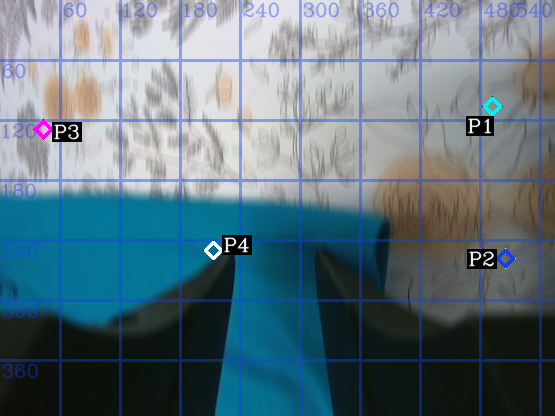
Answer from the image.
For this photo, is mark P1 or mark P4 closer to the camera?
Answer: Mark P1
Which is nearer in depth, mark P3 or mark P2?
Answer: Mark P2
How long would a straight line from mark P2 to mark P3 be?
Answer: 316 mm
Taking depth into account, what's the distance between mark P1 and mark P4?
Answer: 143 mm
